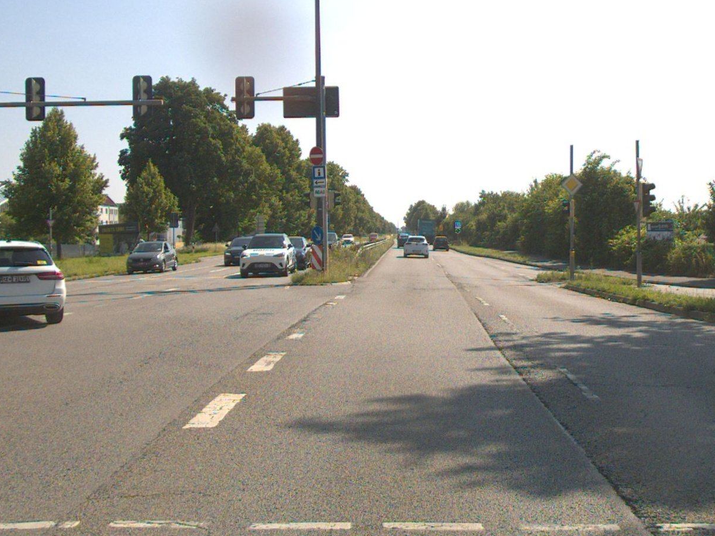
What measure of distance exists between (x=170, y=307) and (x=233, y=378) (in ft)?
37.4

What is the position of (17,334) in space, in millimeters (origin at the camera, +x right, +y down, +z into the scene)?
(-5397, 1003, 15603)

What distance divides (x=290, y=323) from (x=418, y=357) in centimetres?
486

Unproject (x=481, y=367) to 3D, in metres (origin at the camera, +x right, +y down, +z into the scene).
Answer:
(1.41, 1.07, 10.74)

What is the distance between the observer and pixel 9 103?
32.1 metres

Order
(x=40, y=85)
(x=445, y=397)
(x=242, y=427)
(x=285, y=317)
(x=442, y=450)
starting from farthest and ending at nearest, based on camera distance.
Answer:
(x=40, y=85), (x=285, y=317), (x=445, y=397), (x=242, y=427), (x=442, y=450)

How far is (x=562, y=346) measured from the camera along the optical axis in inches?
492

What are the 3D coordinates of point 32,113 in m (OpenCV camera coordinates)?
(-10.76, -4.89, 32.24)

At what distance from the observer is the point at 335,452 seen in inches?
264

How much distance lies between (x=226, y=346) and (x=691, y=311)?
8946 mm

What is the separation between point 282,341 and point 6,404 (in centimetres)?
489

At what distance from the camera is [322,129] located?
31286mm

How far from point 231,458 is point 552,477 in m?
2.15

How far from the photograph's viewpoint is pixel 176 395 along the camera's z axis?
9116mm

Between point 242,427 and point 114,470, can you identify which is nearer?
point 114,470

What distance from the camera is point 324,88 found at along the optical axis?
106ft

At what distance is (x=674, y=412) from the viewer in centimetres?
807

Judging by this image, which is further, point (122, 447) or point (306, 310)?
point (306, 310)

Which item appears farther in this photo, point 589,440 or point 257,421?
point 257,421

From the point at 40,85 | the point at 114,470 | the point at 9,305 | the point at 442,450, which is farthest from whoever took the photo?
the point at 40,85

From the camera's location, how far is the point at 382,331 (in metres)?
14.6

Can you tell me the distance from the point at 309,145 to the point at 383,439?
80.5ft

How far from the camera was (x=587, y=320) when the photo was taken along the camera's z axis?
16214 mm
